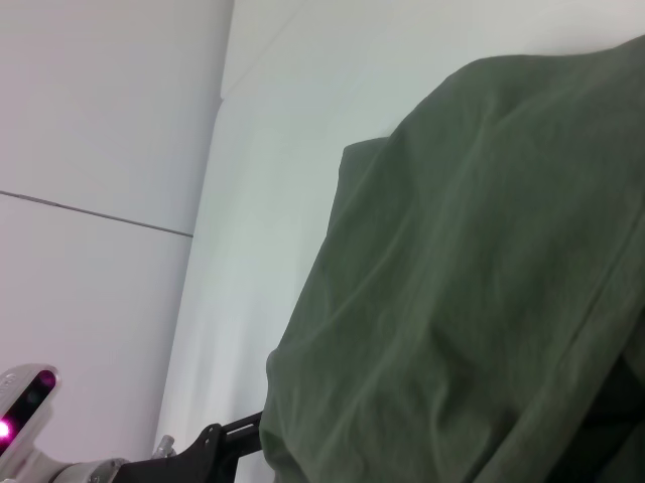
Question: closer one? the surface at (69, 426) / the surface at (236, 205)
A: the surface at (69, 426) B: the surface at (236, 205)
Answer: B

Question: which one closer to camera, the surface at (91, 164) or the surface at (263, 249)?
A: the surface at (91, 164) B: the surface at (263, 249)
Answer: B

Question: What is the distance between the camera and the surface at (129, 165)?
A: 89 centimetres B: 53 centimetres
Answer: A

Question: What's the distance to the surface at (103, 341) from the camera position?
A: 57 centimetres B: 128 centimetres C: 85 centimetres D: 192 centimetres
Answer: C

Question: Depth reading at the surface at (123, 262)?
A: 88 centimetres B: 40 centimetres
Answer: A

